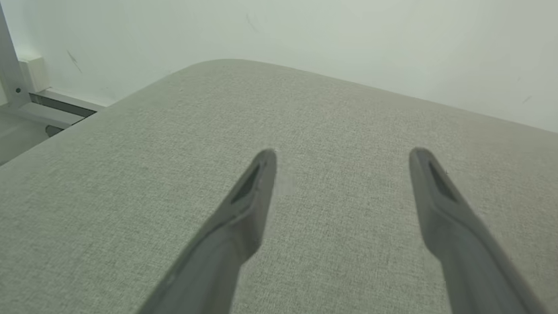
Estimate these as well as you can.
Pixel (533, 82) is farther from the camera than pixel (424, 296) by 33.9 cm.
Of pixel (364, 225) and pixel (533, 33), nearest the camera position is pixel (364, 225).
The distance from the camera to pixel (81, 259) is 23.2 cm.
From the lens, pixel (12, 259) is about 23.4 cm away.
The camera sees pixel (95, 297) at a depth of 21.3 cm.
